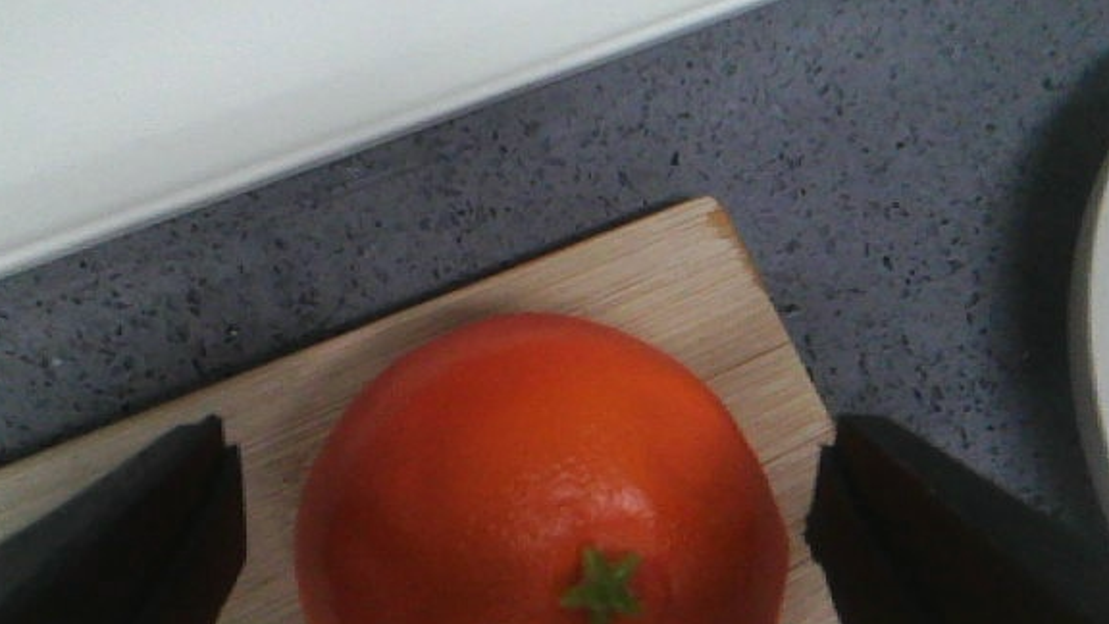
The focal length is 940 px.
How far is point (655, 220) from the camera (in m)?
0.19
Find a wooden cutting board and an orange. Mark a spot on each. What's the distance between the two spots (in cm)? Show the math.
Wooden cutting board: at (669, 276), depth ≈ 18.7 cm
Orange: at (543, 536), depth ≈ 11.3 cm
Gap across the image ≈ 4.0 cm
Depth gap = 18.7 - 11.3 = 7.4 cm
Total distance = √(gap across the image² + depth gap²) = √(4.0² + 7.4²) = 8.4 cm
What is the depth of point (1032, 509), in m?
0.08
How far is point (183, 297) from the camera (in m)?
0.18
